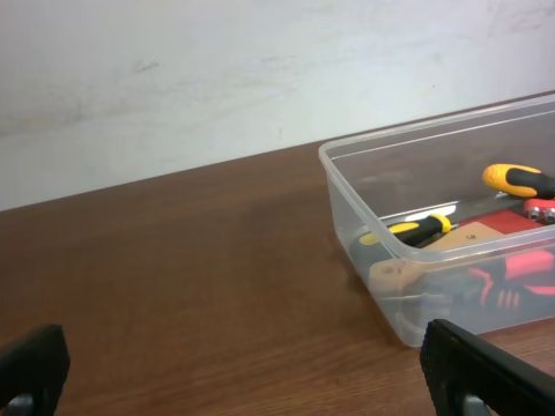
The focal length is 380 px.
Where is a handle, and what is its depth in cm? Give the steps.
Pixel: (517, 179)
Opposite edges: (525, 197), (529, 167)
Span in pixels = √((529 - 525)² + (197 - 167)²) = 30 px
Actual span ≈ 3.0 cm
Distance from the camera = focal length · actual span / span in pixels = 380 · 3.0 / 30 = 38.0 cm
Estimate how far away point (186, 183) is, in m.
0.584
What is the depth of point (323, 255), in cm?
37.8
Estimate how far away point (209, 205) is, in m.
0.509
